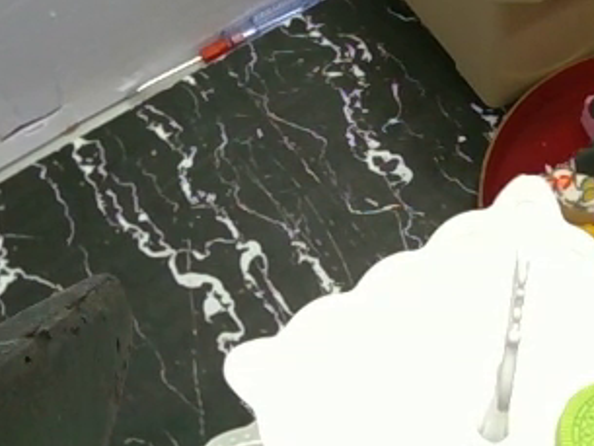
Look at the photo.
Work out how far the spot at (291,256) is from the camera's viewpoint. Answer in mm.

About 634 mm from the camera.

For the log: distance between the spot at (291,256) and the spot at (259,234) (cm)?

Just about 3.1 cm.

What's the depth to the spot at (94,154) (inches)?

Depth: 27.8 in.

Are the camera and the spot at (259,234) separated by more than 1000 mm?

No

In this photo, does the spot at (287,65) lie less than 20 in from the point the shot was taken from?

No

